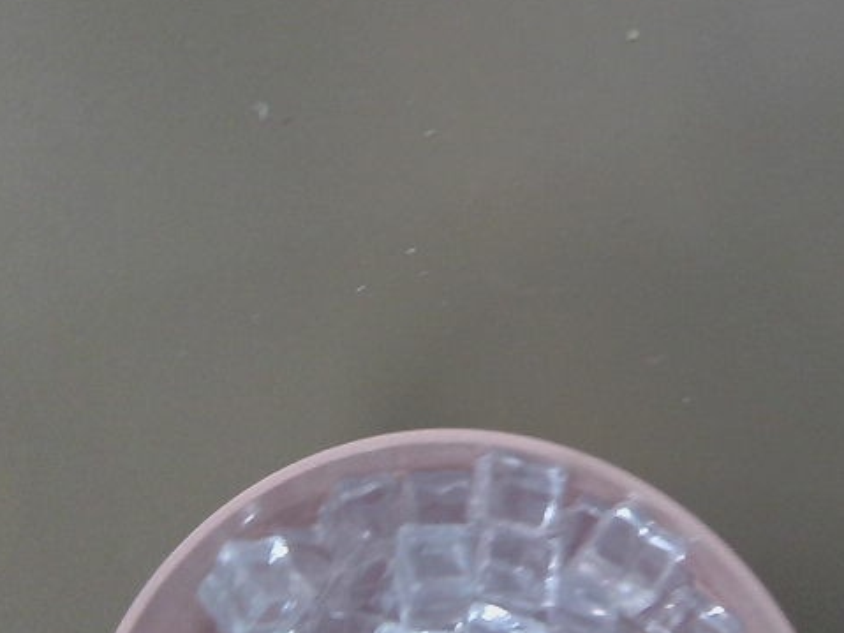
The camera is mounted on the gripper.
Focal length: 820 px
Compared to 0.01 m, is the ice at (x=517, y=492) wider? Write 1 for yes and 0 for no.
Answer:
1
